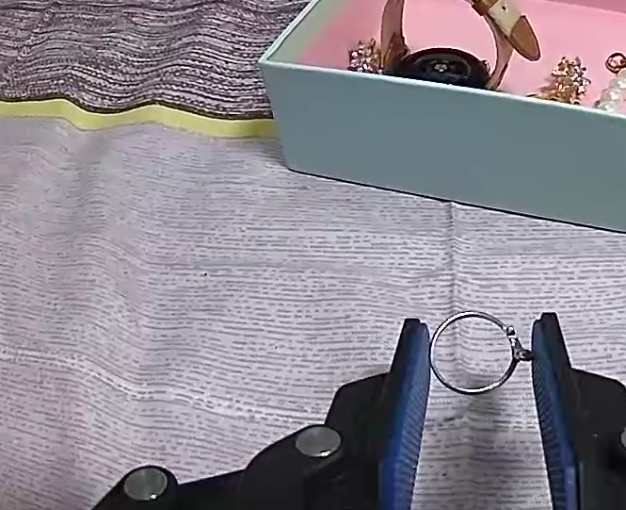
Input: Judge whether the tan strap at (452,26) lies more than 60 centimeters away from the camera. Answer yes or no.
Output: no
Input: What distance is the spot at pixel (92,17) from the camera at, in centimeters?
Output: approximately 30.4 centimeters
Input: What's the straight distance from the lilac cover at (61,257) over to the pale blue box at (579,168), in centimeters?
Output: approximately 18.0 centimeters
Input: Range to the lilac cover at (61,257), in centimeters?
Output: approximately 19.9 centimeters
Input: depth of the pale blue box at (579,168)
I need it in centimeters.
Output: approximately 15.9 centimeters
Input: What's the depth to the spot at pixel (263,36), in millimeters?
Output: approximately 280 millimeters
